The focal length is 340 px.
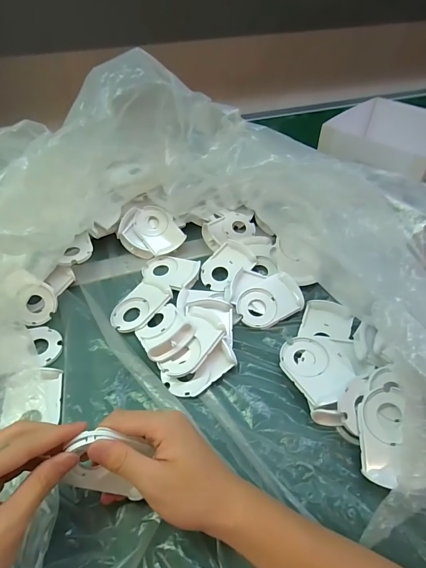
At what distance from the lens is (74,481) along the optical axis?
10.37 inches

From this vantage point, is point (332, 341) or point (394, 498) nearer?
point (394, 498)

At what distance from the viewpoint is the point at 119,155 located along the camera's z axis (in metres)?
0.513

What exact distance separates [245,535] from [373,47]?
2.161 m

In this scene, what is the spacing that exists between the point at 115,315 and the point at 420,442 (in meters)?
0.349

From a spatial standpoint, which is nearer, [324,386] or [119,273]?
[324,386]

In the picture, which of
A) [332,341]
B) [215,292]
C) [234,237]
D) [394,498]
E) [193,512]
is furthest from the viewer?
[234,237]

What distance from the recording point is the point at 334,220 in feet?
1.286

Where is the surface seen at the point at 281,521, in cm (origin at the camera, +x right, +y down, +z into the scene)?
(4.9, 17.2, 24.3)

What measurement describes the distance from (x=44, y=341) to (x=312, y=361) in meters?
0.319

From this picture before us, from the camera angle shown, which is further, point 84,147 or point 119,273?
point 119,273

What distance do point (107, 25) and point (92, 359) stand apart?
202.7 cm

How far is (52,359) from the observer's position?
39.2 centimetres

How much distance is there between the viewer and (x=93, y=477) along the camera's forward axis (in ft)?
0.893

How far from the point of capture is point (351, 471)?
309 millimetres

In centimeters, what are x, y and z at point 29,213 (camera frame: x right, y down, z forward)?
(-22.5, -8.7, 41.2)

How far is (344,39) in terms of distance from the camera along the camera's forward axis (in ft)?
5.749

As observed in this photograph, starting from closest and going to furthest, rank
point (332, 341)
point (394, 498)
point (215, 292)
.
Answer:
point (394, 498)
point (332, 341)
point (215, 292)

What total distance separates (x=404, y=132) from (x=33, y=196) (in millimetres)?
704

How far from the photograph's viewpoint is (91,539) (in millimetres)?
279

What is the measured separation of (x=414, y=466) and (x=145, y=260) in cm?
39.8

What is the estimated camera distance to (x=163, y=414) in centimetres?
27.5

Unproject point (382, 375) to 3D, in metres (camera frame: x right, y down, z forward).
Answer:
(0.168, 0.091, 0.333)
